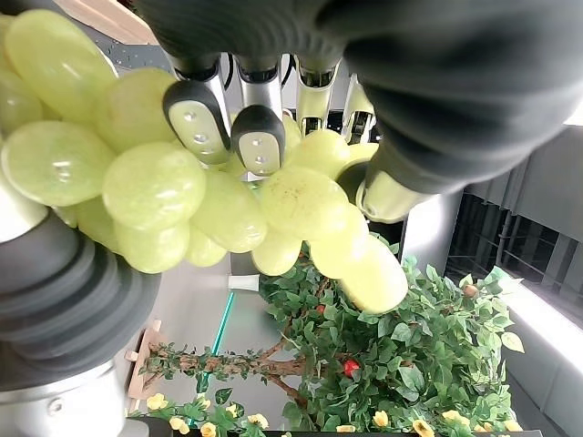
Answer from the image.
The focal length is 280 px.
**Question:** Out of the spot at <31, 117> and the spot at <51, 333>, which one is the farther away?
**Answer:** The spot at <51, 333>

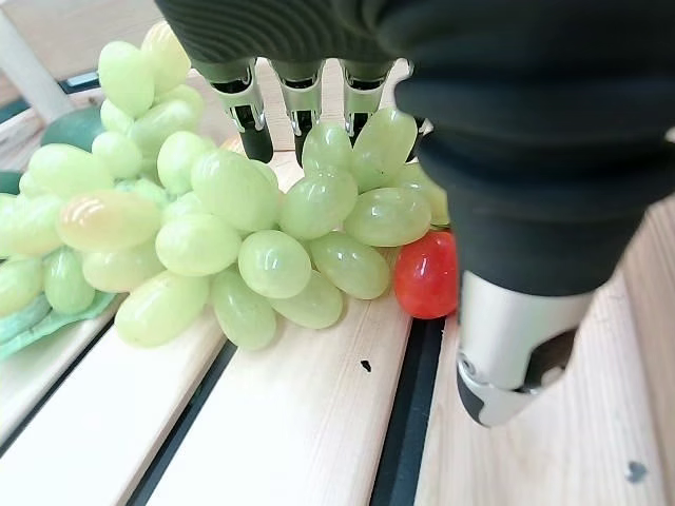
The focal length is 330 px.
**Question:** Out of the spot at <643, 216> and the spot at <392, 296>, which one is the farther away?
**Answer:** The spot at <392, 296>

